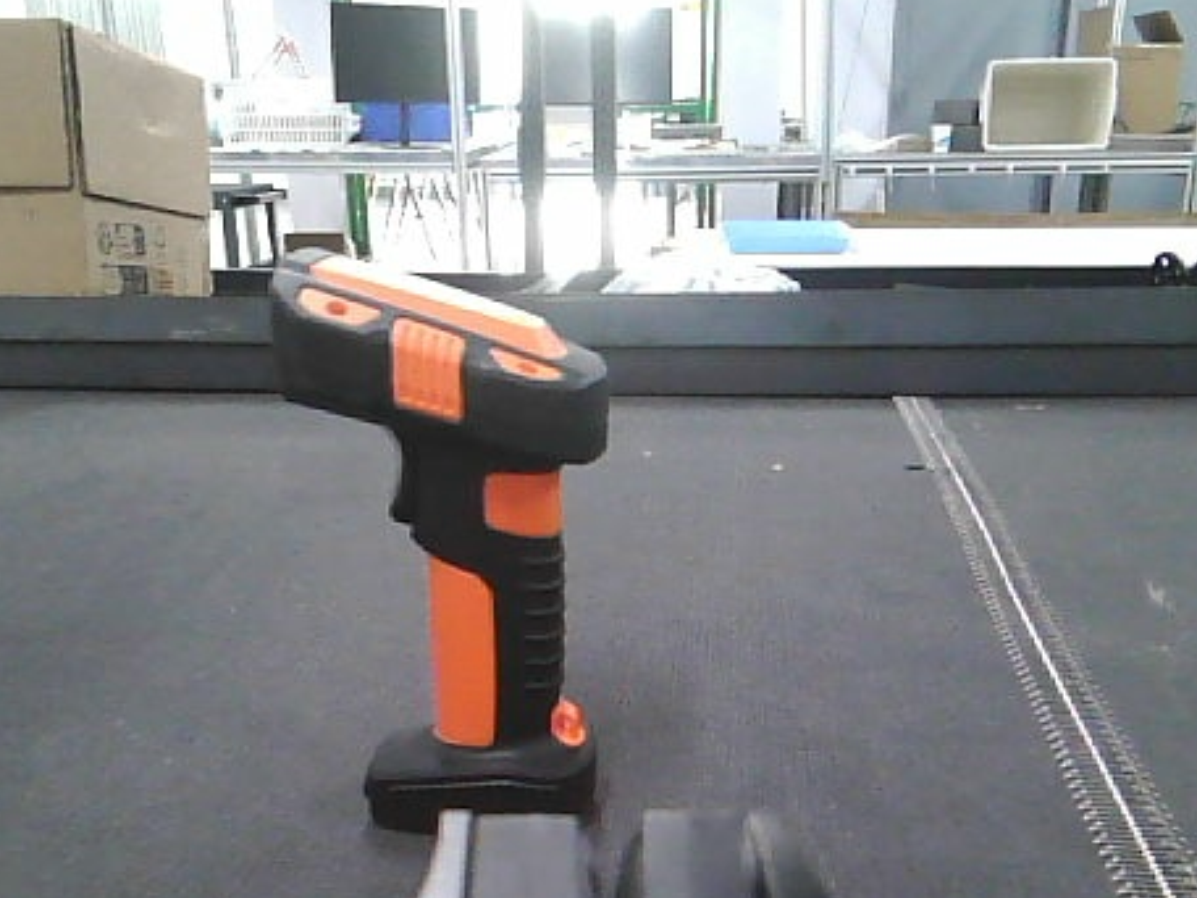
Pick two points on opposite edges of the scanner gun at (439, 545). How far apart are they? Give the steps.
True span: about 17.3 cm
Endpoints: (439, 284), (439, 820)
Apparent span = 820 - 284 = 536 px
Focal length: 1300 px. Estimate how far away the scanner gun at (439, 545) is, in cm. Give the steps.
Depth = focal length * true span / apparent span = 1300 * 17.3 / 536 = 42.0 cm
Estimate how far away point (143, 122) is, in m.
1.18
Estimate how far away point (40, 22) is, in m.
1.03
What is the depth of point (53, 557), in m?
0.71
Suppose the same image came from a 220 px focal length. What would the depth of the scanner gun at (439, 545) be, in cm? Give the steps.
Depth = focal length * true span / apparent span = 220 * 17.3 / 536 = 7.1 cm
